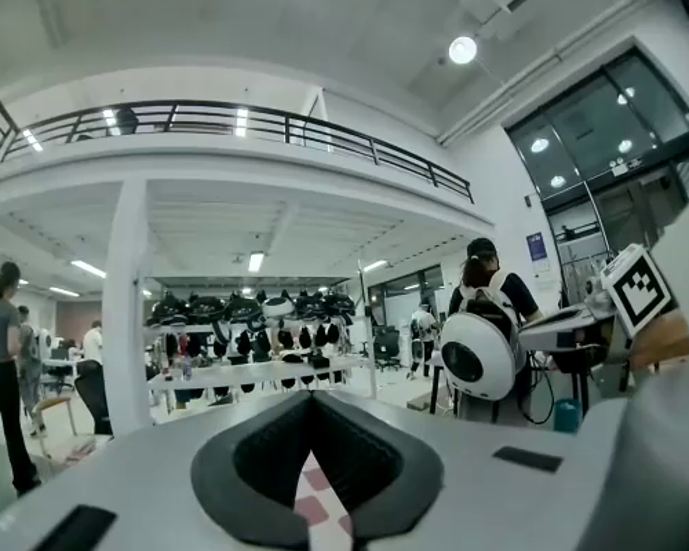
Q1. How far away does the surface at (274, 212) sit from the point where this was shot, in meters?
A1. 2.609 meters

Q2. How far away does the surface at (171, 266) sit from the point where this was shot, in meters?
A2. 3.413 meters

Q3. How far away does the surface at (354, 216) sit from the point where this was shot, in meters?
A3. 3.092 meters

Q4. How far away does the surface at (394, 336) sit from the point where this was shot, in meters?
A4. 5.623 meters

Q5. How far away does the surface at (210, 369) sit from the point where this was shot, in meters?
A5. 1.555 meters

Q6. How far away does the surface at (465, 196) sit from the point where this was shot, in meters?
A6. 4.045 meters

